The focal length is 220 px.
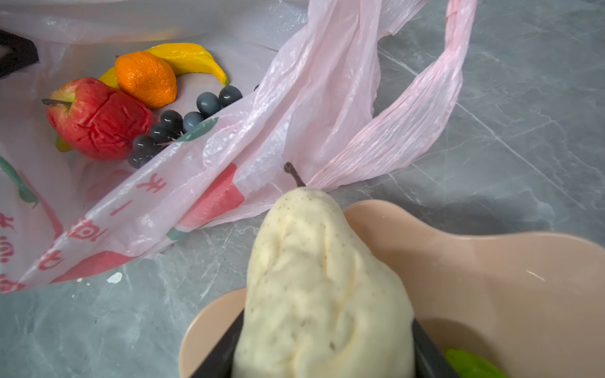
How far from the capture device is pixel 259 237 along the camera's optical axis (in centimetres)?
8.8

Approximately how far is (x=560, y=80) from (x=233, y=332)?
0.31 metres

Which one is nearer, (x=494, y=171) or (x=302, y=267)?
(x=302, y=267)

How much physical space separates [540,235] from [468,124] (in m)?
0.12

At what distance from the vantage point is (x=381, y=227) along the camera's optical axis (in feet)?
0.38

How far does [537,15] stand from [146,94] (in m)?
0.43

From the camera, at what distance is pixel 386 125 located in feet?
0.38

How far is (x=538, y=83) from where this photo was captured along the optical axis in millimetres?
186

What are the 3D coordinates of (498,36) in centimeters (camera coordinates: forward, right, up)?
(21.4, 20.6, 15.0)

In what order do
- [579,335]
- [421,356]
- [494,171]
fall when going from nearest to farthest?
1. [421,356]
2. [579,335]
3. [494,171]

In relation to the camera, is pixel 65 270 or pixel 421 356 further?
pixel 65 270

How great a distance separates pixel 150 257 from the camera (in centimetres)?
20.7

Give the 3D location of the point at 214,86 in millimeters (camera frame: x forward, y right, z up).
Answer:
(273, -103, 114)

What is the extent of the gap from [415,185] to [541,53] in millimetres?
188

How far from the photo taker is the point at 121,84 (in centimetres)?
24.0

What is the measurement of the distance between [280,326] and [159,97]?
0.915 feet

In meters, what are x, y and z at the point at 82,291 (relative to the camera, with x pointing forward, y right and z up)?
(0.211, -0.189, -0.083)

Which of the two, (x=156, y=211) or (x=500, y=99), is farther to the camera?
(x=500, y=99)

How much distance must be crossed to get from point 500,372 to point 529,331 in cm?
2.6

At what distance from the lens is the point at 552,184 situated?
153mm

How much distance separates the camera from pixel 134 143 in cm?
21.9

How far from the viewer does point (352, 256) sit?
72mm

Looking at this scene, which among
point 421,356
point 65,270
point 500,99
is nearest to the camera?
point 421,356
